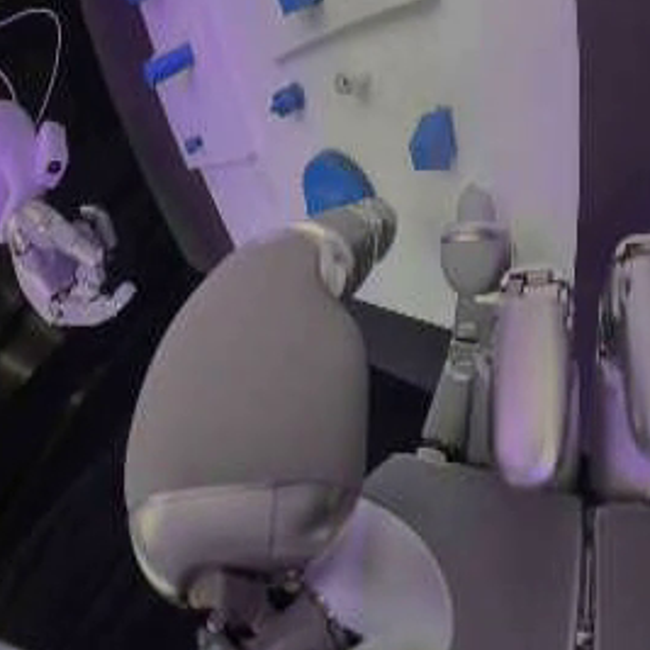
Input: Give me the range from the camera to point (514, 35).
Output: Approximately 8.5 cm.
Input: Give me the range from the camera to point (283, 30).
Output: Approximately 15.5 cm.
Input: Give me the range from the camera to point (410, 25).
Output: Approximately 11.2 cm.
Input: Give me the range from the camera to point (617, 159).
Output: Approximately 8.1 cm.
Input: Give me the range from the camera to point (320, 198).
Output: Approximately 19.8 cm.
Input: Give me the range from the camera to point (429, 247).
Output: Approximately 18.0 cm.
